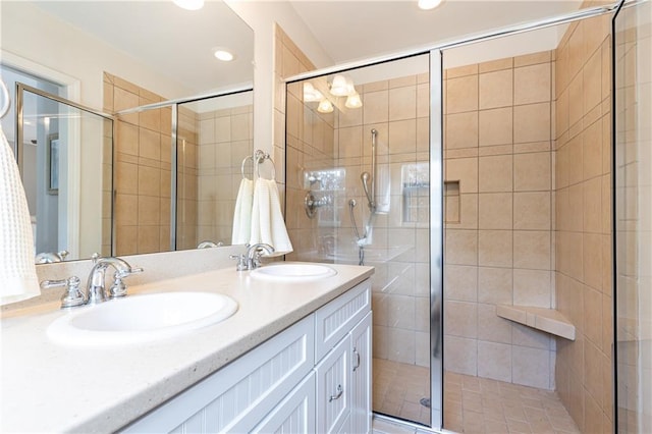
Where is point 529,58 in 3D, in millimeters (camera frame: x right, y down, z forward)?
(1443, -1125, 2072)

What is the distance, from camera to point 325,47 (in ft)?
7.64

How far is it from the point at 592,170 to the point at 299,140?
166 cm

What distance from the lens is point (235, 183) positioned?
4.78 feet

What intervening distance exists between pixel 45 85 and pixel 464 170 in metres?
2.30

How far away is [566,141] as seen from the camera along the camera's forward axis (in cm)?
183

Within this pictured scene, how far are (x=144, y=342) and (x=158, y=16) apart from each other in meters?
1.18

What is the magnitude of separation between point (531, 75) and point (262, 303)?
2397mm

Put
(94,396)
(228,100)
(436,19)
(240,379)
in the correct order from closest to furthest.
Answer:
(94,396) < (240,379) < (228,100) < (436,19)

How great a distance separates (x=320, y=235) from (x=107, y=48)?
1580mm

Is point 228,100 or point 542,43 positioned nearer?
point 228,100

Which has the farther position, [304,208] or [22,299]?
[304,208]

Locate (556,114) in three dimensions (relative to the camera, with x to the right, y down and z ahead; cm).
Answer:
(157, -70, 199)

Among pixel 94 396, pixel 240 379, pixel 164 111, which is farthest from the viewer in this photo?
pixel 164 111

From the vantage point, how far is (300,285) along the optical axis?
1048 mm

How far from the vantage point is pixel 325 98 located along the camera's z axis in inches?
85.3

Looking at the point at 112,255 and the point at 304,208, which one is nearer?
the point at 112,255

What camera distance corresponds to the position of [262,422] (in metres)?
0.66

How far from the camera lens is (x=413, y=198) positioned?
204cm

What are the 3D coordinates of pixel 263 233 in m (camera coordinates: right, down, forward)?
(-0.31, 0.08, 1.45)

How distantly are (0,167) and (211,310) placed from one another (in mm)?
546

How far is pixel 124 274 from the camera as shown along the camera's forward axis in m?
0.81

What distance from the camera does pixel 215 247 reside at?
4.46 feet
